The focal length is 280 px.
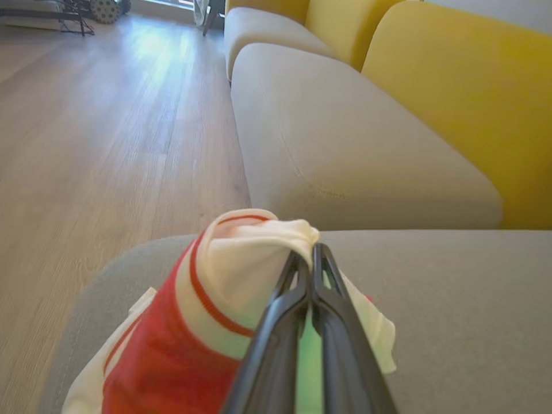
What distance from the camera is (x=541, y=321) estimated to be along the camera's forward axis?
28.0 centimetres

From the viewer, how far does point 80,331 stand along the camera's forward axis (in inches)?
9.76

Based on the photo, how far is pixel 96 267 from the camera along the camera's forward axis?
667mm

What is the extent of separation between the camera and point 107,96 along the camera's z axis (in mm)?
1341

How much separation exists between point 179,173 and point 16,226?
0.424m

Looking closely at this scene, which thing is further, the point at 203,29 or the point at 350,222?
the point at 203,29

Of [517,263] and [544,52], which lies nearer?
[517,263]

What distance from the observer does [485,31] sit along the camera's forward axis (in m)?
0.724

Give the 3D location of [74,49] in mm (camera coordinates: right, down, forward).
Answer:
(-1163, -912, 1732)

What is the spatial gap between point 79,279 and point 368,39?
147.5cm

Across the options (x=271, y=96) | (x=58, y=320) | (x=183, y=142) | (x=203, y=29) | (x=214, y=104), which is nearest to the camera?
(x=58, y=320)

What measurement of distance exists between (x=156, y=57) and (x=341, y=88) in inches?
61.12

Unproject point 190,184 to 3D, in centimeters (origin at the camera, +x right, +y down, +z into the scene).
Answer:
(-27.3, -7.1, 94.7)

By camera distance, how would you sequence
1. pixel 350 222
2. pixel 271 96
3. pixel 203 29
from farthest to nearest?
pixel 203 29 > pixel 271 96 > pixel 350 222

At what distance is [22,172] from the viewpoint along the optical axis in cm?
86.9

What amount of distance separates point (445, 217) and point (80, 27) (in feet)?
8.667

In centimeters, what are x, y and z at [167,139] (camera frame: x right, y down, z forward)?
(-41.3, -25.9, 114.1)

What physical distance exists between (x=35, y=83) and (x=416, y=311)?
5.638ft

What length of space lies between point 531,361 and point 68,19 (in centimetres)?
273.2

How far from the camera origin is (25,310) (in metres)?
0.574

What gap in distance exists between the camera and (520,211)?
0.574m

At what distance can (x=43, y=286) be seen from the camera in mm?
617

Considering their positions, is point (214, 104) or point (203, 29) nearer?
point (214, 104)
